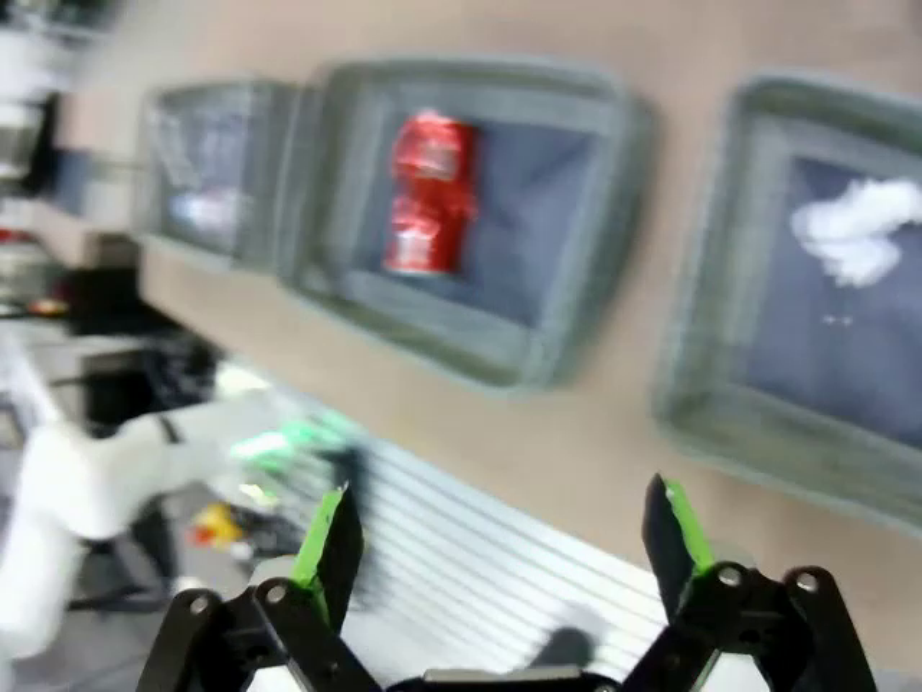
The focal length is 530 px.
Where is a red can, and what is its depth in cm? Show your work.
Position in the image: (434, 209)
Opposite edges: (401, 190), (475, 196)
Apparent span = √((475 - 401)² + (196 - 190)²) = 74 px
Actual span ≈ 6.0 cm
Distance = focal length × actual span / apparent span = 530 × 6.0 / 74 = 43.0 cm
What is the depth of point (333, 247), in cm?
49.8
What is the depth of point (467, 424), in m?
0.458
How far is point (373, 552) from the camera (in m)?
0.751
